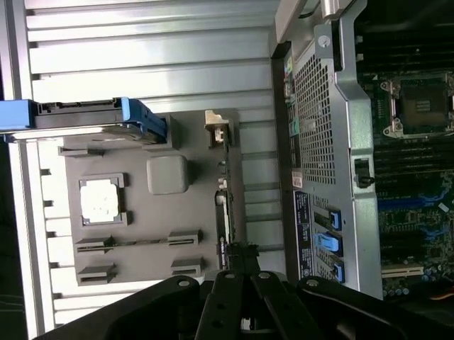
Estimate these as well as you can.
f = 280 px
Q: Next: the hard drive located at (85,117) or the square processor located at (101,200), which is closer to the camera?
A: The closer one is the hard drive.
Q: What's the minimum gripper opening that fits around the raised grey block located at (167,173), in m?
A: It's about 0.030 metres across.
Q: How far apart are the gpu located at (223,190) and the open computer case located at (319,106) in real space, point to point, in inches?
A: About 4.7 inches.
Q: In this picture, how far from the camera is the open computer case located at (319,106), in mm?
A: Close to 236 millimetres.
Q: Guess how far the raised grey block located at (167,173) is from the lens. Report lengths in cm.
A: I'd estimate 20.7 centimetres.
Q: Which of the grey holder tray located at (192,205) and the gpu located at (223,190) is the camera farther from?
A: The more distant is the grey holder tray.
